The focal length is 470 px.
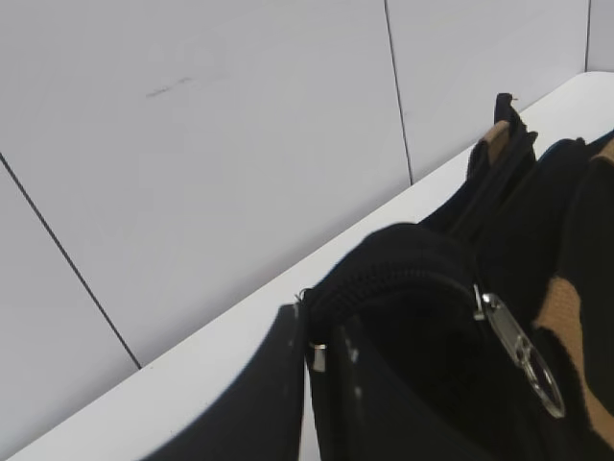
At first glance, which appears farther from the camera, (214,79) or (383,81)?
(383,81)

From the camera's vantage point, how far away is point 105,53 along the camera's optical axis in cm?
37.5

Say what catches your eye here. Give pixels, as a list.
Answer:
- bag [537, 212]
- slider [499, 318]

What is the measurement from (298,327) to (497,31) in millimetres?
662

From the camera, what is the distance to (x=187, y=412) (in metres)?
0.399

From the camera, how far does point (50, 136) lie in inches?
14.67

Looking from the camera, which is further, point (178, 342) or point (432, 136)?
point (432, 136)

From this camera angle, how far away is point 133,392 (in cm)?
43.2

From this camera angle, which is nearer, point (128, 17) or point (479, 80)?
point (128, 17)

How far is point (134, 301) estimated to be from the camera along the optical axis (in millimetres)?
462

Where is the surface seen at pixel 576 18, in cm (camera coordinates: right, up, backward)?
(42.1, 30.6, -74.4)

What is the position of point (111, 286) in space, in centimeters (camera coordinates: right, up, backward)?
(-18.2, -6.7, -44.3)

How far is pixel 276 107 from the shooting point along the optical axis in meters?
0.483

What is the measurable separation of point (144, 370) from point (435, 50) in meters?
0.491

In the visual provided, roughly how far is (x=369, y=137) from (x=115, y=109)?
297mm

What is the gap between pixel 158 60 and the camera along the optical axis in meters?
0.401

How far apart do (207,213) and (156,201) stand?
55 millimetres

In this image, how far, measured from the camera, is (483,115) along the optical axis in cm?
69.2
